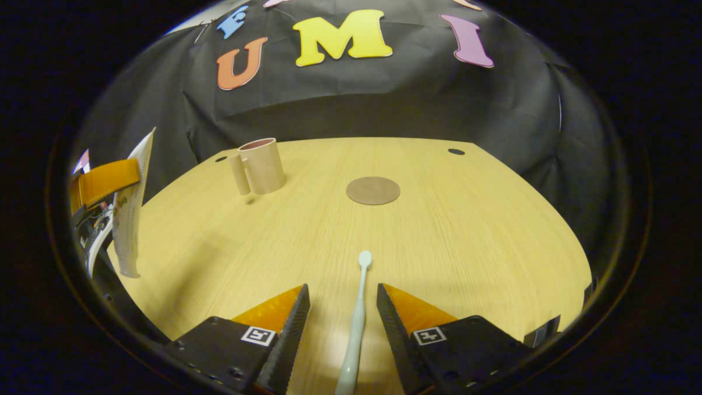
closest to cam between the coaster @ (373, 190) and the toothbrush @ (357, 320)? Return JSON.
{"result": "toothbrush"}

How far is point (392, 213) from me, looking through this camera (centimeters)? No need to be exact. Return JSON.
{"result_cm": 28}

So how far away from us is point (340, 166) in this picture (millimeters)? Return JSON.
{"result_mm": 440}

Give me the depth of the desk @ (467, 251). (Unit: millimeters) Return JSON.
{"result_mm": 197}

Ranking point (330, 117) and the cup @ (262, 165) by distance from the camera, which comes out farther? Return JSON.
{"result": "point (330, 117)"}

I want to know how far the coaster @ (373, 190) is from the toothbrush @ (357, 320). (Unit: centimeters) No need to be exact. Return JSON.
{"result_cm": 25}

